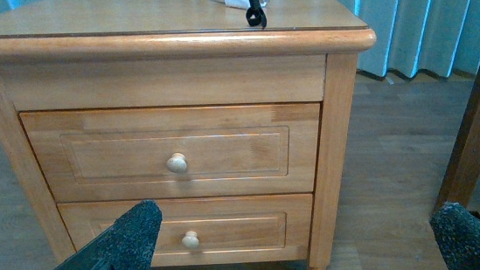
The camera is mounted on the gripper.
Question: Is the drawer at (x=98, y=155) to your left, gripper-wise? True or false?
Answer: true

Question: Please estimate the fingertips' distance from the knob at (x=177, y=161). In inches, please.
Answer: 14.9 in

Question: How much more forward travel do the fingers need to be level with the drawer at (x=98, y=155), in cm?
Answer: 31.6 cm

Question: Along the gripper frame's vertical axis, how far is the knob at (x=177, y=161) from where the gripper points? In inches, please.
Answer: 7.6 in down

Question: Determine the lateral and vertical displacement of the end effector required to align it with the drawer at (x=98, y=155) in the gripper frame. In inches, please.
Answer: 9.1 in to the left / 7.6 in down

